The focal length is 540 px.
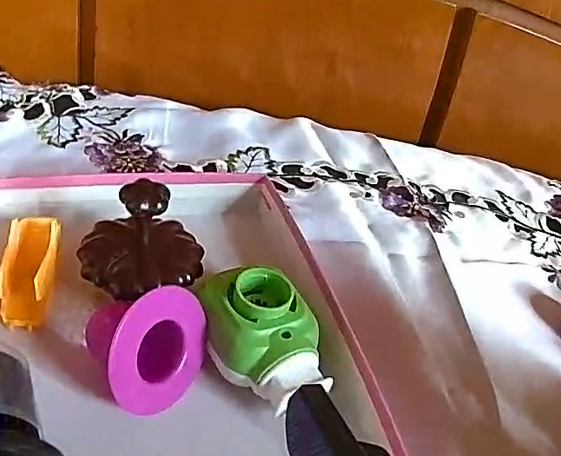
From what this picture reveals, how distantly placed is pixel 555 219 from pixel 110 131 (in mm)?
423

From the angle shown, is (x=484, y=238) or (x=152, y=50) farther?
(x=152, y=50)

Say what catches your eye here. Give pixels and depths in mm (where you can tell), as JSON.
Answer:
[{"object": "brown flower-shaped mould", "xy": [141, 255], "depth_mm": 252}, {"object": "black cylinder", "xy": [6, 451]}]

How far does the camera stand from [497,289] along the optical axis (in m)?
0.375

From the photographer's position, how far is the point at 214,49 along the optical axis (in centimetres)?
51.3

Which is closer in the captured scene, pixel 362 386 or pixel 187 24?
pixel 362 386

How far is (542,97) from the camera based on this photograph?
572mm

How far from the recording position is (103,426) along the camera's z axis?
0.691 feet

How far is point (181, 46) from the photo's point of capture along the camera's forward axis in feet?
1.664

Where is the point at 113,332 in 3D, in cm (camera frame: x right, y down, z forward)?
(-6.9, 4.4, 21.1)

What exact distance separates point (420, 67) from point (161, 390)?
0.453 metres

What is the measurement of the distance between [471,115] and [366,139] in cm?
16.1

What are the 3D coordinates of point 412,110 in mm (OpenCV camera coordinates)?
(152, -128, 575)

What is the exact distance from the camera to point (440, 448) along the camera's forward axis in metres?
0.250

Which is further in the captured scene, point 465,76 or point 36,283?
point 465,76

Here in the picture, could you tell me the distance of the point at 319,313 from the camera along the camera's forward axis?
0.901 ft

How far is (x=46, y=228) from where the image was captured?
26.5 cm

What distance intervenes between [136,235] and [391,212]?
0.225m
